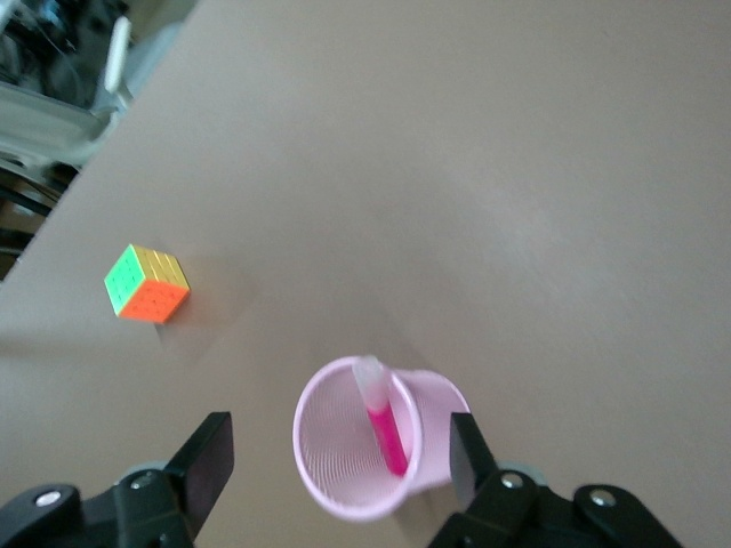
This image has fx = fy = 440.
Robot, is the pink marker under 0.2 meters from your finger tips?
yes

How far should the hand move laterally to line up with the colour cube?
0.234 meters to the left

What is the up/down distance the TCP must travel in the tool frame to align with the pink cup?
0.078 meters down

